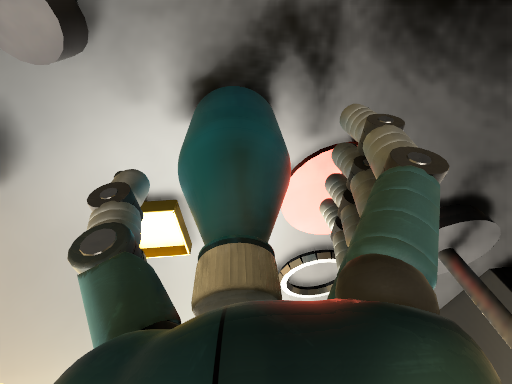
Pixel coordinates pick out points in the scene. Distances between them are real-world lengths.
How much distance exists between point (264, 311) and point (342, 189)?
0.379 ft

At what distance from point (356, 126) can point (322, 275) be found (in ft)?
0.947

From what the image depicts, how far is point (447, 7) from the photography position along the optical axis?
0.140 metres

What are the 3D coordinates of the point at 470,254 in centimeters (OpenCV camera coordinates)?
(27.7, 8.1, 28.9)

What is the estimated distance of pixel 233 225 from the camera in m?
0.085

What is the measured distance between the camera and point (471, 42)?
154 mm

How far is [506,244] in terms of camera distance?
1.076 feet

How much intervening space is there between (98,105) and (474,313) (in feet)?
2.052

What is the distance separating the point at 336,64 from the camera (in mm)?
156

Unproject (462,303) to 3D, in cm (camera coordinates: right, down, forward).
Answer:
(39.0, 21.1, 42.3)

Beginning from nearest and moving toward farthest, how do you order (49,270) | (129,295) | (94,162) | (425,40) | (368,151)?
1. (129,295)
2. (368,151)
3. (425,40)
4. (94,162)
5. (49,270)

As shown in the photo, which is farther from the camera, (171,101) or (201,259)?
(171,101)

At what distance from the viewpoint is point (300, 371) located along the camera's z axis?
27mm

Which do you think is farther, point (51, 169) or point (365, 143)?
point (51, 169)

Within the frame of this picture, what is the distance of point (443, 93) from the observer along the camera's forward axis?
0.575 feet

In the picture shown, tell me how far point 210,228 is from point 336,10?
150mm

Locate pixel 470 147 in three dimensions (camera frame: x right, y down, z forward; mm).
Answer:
(202, -42, 211)

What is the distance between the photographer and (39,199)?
21.1 centimetres

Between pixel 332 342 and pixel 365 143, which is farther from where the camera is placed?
pixel 365 143

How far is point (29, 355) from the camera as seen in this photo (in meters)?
0.465

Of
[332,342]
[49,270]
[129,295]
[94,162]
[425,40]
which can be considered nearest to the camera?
[332,342]

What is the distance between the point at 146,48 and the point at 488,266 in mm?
548

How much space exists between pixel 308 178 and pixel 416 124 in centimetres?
10.0
